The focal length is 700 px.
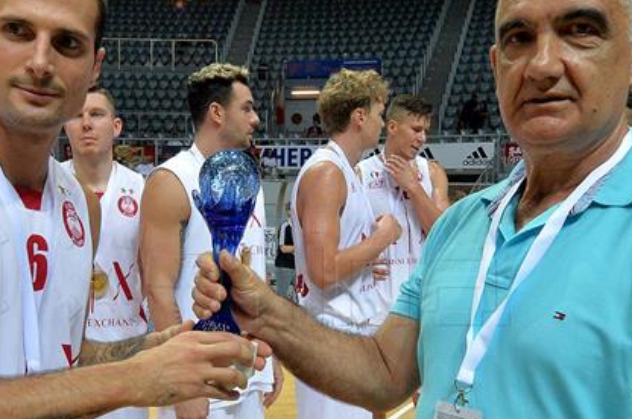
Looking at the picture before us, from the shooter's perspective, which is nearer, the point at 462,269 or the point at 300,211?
the point at 462,269

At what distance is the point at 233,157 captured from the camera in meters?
1.61

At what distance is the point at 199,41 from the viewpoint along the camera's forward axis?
72.7ft

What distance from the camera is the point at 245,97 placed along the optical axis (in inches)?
116

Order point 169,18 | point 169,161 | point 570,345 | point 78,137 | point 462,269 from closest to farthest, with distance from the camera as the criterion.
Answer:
point 570,345 < point 462,269 < point 169,161 < point 78,137 < point 169,18

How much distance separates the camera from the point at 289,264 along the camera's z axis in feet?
23.8

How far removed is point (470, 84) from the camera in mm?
19169

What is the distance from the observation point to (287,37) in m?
23.3

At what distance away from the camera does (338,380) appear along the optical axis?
152cm

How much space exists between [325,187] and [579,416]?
2020 mm

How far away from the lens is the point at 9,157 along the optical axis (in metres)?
1.45

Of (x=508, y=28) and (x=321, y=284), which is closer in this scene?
(x=508, y=28)

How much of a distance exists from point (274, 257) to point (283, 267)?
808mm

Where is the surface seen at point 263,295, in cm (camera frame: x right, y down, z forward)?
(-12, 19, 154)

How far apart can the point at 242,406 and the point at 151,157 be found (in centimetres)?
1287

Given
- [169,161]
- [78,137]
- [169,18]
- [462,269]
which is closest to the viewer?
[462,269]

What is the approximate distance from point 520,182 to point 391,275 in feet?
7.01

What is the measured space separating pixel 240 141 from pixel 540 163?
1803 millimetres

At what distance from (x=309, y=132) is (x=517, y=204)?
58.9 feet

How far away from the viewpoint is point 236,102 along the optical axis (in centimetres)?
292

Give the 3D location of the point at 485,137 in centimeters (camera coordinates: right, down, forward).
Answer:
(298, -126, 1294)

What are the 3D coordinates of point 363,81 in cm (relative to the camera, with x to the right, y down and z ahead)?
(22, -60, 339)

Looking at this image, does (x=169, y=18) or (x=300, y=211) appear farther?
(x=169, y=18)
